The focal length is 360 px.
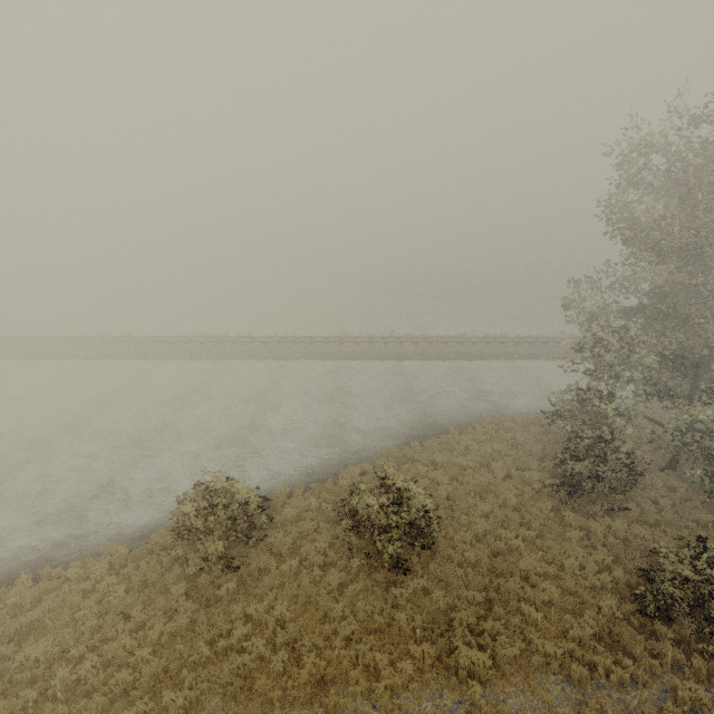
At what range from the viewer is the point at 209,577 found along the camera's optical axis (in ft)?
36.4

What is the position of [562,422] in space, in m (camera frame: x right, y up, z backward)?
(9.50, -3.01, -16.48)

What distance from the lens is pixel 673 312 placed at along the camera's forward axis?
13.7 meters

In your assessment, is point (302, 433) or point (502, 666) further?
point (302, 433)

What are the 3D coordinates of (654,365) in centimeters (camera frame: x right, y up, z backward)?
(1172, -33, -1408)

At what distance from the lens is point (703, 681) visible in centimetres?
876

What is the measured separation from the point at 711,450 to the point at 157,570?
18691 mm

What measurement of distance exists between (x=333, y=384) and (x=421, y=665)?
62.1 ft

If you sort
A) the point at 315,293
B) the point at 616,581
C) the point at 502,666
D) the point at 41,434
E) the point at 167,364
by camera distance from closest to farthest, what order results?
the point at 502,666
the point at 616,581
the point at 41,434
the point at 167,364
the point at 315,293

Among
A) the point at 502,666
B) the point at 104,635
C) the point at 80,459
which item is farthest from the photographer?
the point at 80,459

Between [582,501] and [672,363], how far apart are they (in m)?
6.40

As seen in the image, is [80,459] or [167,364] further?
[167,364]

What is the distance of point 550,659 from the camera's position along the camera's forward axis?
928 centimetres

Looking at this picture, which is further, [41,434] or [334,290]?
[334,290]

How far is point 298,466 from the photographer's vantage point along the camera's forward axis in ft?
55.9

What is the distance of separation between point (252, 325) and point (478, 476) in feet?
114

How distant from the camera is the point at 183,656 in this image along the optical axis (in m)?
9.12

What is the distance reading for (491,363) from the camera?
31.9 metres

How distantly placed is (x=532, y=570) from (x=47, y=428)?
25.0m

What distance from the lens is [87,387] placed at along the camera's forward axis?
25.9 m
